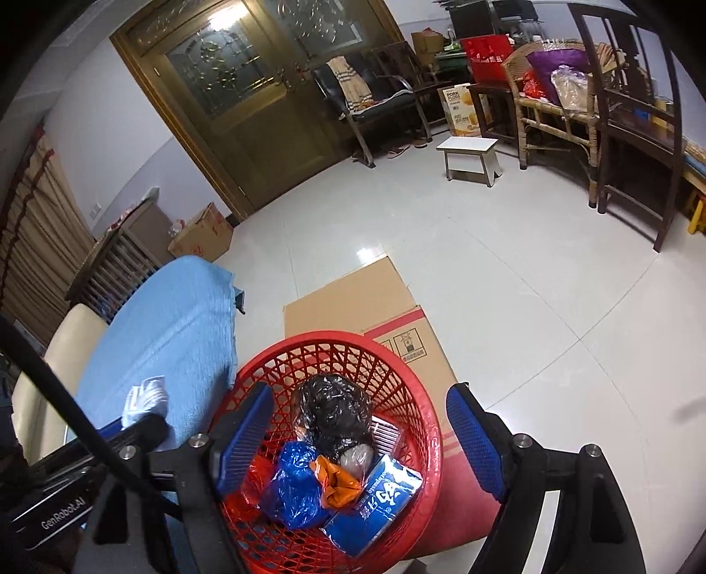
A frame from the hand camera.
Q: Now determine: pixel (x=415, y=529) or pixel (x=271, y=224), which is farther from the camera?
A: Pixel (x=271, y=224) is farther.
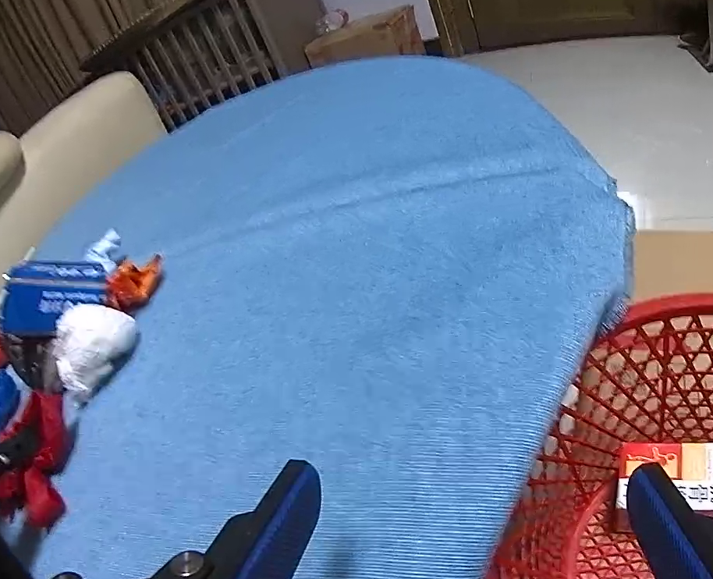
Q: Now determine: pixel (x=313, y=19) or pixel (x=149, y=342), which is farther from the camera?
A: Pixel (x=313, y=19) is farther.
